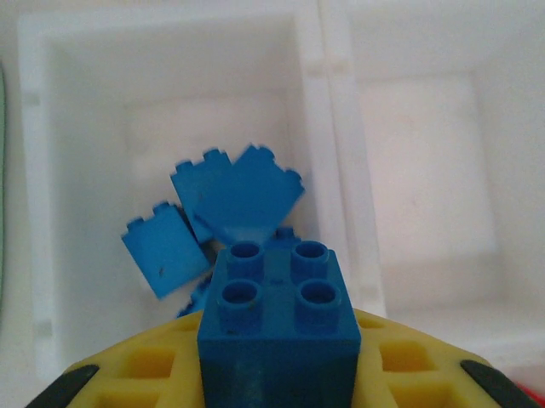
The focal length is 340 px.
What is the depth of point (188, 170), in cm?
17.4
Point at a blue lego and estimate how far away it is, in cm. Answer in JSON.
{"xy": [278, 339], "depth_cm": 5.9}
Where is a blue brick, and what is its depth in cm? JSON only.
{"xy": [249, 201], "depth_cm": 14.6}
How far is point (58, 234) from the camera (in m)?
0.128
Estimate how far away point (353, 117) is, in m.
0.131
